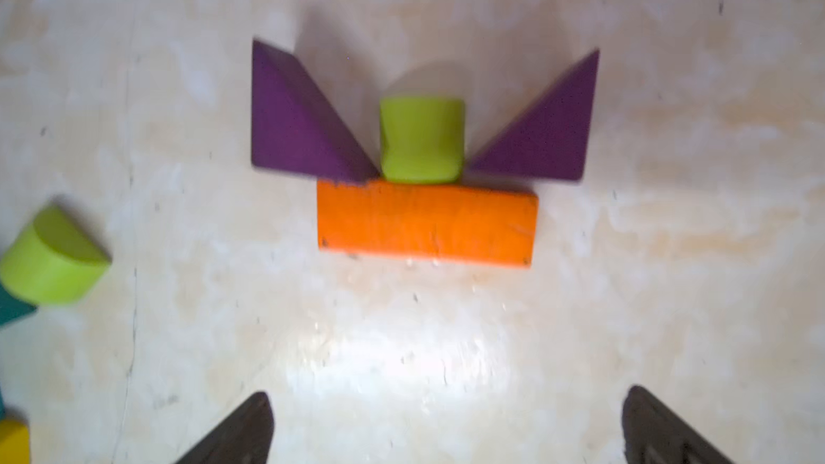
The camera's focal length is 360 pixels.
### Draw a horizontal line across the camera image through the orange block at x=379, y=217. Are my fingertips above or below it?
Below.

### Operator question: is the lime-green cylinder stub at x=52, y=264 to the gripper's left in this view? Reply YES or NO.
YES.

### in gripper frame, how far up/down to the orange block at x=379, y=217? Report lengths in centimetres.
2.2 cm up.

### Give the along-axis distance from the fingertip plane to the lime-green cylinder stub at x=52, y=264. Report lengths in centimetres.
6.7 cm.

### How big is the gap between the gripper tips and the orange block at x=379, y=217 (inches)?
2.9 in.

